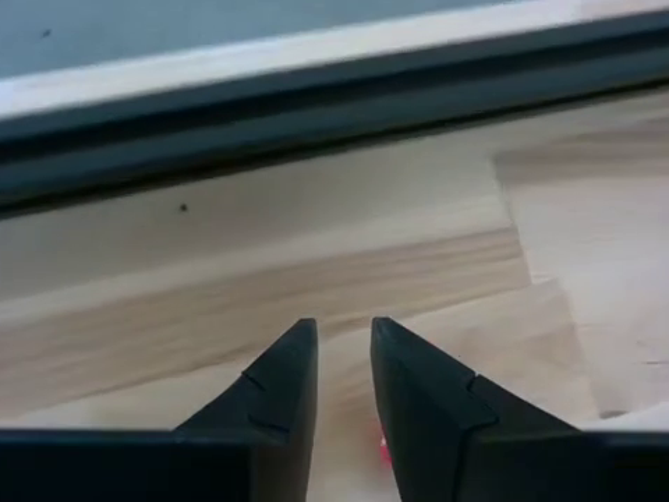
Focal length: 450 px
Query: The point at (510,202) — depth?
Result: 0.149 m
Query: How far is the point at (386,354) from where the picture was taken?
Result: 0.093 m
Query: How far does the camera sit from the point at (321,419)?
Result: 0.127 m
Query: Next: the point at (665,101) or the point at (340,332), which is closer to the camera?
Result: the point at (340,332)
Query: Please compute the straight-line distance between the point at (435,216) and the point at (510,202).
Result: 0.026 m
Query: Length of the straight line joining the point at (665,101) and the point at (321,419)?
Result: 0.162 m
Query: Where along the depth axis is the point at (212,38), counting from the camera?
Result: 0.145 m
